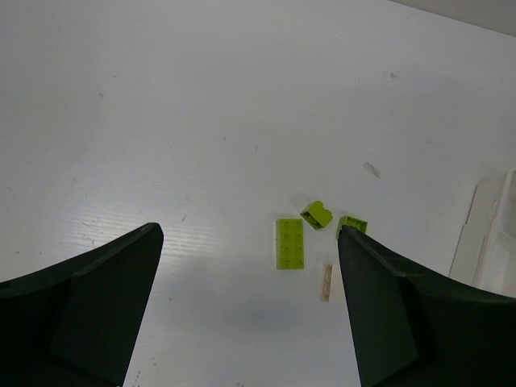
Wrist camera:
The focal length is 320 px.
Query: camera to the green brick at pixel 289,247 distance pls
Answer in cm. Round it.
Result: About 40 cm
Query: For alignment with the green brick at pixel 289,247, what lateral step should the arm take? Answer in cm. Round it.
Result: Right by 4 cm
